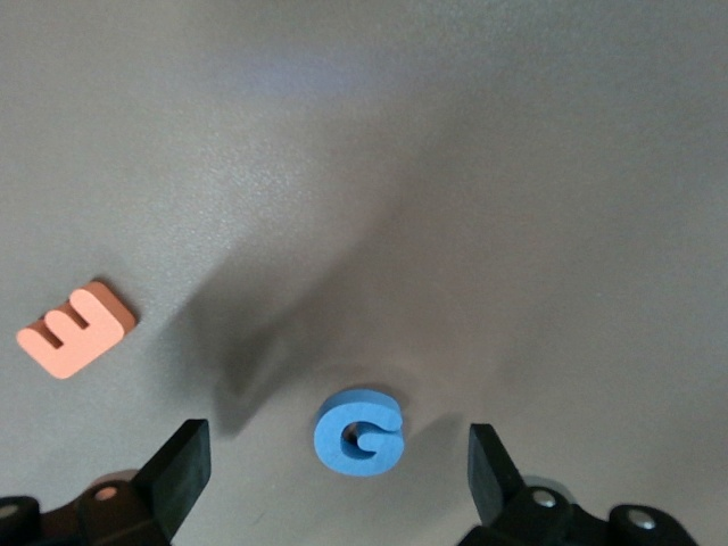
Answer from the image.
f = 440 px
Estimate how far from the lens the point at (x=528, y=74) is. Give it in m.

Around 0.122m.

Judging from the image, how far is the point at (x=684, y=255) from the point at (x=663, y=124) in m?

About 0.042m apart.

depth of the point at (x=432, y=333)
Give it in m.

It's about 0.147m away.

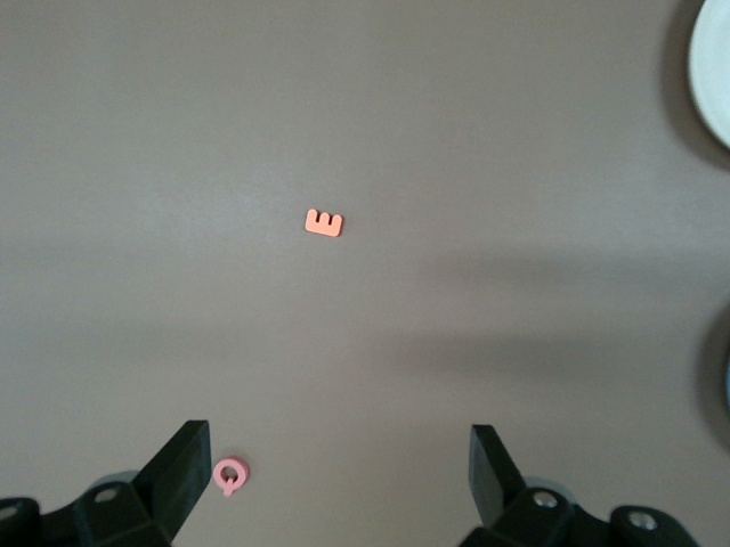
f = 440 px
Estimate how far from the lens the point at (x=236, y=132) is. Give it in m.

Around 0.407m.

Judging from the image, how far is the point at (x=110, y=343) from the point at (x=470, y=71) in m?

About 0.429m apart.

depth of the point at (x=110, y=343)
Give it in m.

It's about 0.434m away.

